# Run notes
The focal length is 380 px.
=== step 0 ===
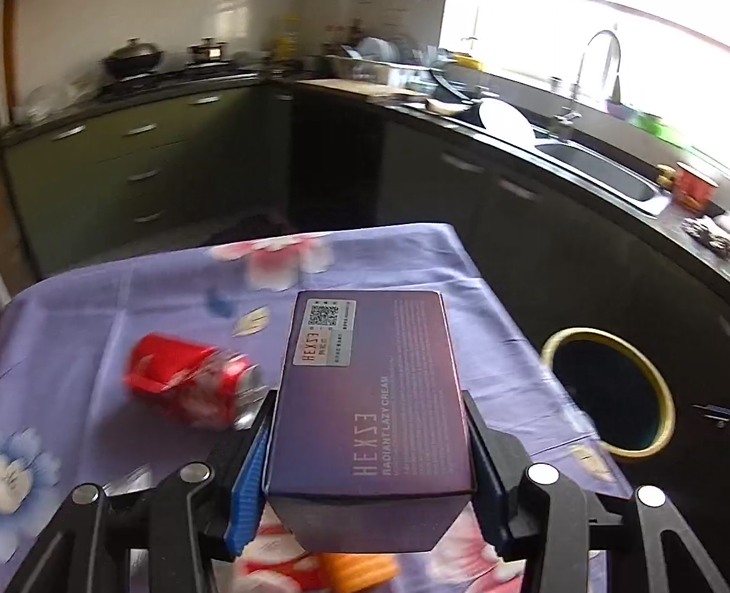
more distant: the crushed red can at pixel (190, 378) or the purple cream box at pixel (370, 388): the crushed red can
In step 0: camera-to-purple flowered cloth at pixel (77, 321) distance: 36.0 centimetres
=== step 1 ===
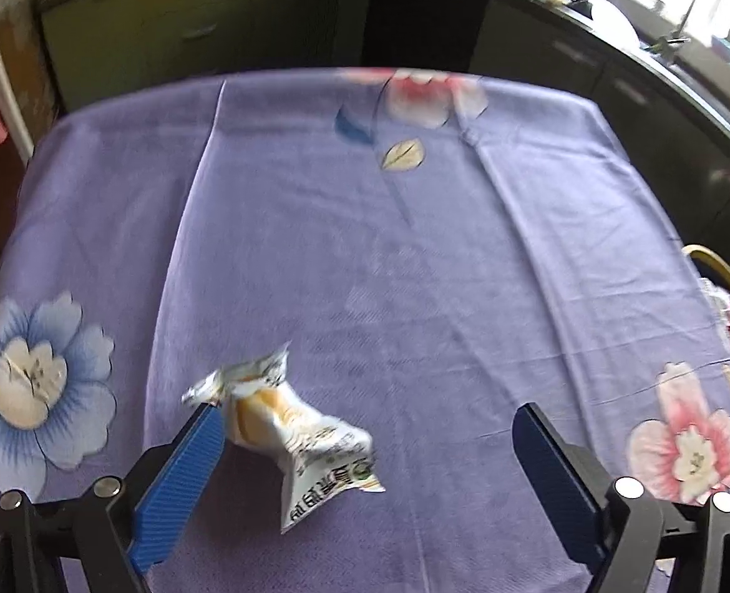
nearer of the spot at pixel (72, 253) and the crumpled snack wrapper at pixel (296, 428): the crumpled snack wrapper at pixel (296, 428)
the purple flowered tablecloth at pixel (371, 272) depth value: 23.3 centimetres
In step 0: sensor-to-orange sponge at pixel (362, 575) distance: 18.3 centimetres
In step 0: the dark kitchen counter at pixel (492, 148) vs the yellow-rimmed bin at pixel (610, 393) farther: the dark kitchen counter
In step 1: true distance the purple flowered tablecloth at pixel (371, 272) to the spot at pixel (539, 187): 18.8 centimetres
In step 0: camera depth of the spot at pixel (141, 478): 23.3 centimetres
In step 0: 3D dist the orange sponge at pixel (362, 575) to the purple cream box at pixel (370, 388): 16.0 centimetres
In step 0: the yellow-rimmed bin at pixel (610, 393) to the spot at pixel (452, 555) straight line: 45.3 centimetres
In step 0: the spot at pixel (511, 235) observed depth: 89.9 centimetres
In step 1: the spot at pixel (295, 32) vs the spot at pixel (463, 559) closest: the spot at pixel (463, 559)
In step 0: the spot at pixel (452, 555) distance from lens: 23.3 centimetres
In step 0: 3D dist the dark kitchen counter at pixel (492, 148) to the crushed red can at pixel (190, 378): 84.1 centimetres
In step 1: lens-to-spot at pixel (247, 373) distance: 16.1 centimetres
